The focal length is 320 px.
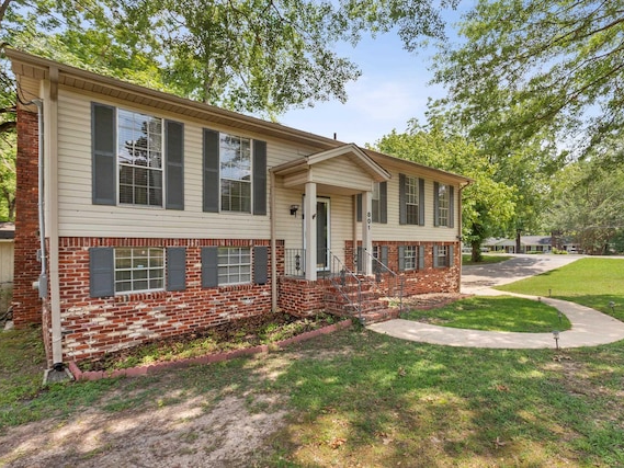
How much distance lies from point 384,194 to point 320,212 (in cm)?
264

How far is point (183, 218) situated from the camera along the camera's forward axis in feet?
22.5

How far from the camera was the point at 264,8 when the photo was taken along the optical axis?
8023 millimetres

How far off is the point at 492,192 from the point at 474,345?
617 inches

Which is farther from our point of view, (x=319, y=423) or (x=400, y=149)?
(x=400, y=149)

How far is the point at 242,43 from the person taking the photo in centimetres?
892

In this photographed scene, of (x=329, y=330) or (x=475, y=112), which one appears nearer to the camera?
(x=329, y=330)

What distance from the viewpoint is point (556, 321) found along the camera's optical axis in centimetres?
794

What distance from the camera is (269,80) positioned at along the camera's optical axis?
1013cm

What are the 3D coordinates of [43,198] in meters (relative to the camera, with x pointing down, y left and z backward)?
(-0.63, 4.85, -5.99)

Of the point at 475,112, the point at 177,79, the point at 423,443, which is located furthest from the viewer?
the point at 177,79

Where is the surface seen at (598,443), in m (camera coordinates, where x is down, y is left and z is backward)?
(1.98, -2.71, -2.98)

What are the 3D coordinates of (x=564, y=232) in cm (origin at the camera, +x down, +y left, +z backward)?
(-13, -3125, -3908)

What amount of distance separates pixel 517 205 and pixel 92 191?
2553 cm

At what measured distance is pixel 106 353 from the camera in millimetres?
5906

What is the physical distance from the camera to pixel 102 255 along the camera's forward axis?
233 inches

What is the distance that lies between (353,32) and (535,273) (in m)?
20.5

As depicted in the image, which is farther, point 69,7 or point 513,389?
point 69,7

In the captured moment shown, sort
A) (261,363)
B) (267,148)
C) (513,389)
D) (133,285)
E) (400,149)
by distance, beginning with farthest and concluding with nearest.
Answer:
(400,149) > (267,148) > (133,285) > (261,363) > (513,389)

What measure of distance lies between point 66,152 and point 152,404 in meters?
4.43

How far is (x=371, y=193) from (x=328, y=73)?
11.9 feet

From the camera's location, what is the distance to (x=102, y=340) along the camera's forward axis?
5.90 metres

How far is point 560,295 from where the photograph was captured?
1257 centimetres
